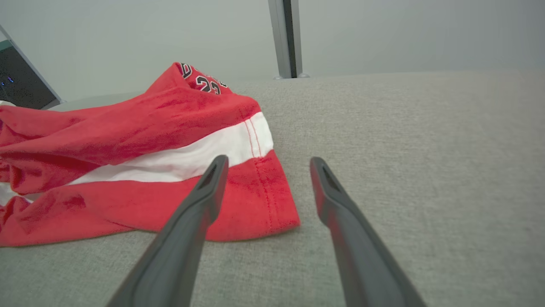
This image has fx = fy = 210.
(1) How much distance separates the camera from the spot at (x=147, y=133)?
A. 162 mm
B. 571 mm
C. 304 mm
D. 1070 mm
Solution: A. 162 mm
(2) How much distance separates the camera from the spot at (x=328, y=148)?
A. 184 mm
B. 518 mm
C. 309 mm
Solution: A. 184 mm
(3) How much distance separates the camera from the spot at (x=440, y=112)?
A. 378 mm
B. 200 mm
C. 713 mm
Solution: B. 200 mm
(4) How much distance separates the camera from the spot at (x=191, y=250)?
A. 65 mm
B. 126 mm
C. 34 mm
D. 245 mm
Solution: A. 65 mm
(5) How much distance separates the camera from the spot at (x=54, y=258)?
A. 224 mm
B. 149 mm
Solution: B. 149 mm
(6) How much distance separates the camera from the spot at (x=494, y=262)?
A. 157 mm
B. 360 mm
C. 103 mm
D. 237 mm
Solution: C. 103 mm
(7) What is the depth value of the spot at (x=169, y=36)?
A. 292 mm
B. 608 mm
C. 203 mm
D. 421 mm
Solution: B. 608 mm
